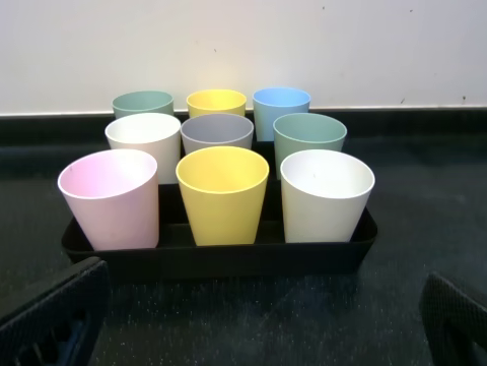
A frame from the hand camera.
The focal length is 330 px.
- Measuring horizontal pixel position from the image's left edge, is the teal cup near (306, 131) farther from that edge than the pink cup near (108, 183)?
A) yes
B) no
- A) yes
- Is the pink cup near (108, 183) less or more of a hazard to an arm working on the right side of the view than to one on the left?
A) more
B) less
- B) less
